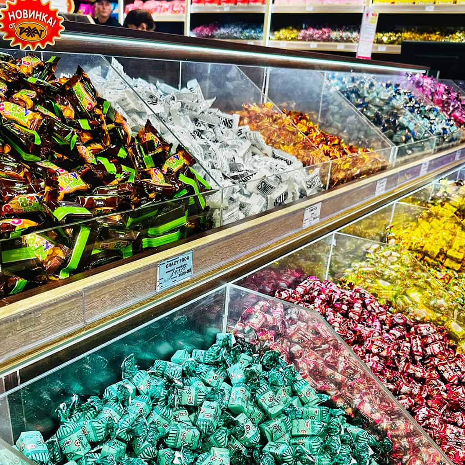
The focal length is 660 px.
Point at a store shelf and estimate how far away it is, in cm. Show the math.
Position in the image: (332, 46)
Endpoints: (268, 43), (399, 49)
Apparent span = sqrt((399 - 268)^2 + (49 - 43)^2) = 131 px
Actual span: about 86.2 cm
Depth = focal length * actual span / apparent span = 660 * 86.2 / 131 = 434.3 cm
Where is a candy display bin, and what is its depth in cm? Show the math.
Position in the image: (332, 122)
Endpoints: (269, 67), (383, 169)
Apparent span = sqrt((383 - 269)^2 + (169 - 67)^2) = 153 px
Actual span: about 56.0 cm
Depth = focal length * actual span / apparent span = 660 * 56.0 / 153 = 241.6 cm
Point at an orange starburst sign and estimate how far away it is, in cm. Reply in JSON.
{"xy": [30, 22], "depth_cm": 137.7}
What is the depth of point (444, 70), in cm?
407.2
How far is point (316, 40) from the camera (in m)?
4.38
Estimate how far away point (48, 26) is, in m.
1.40
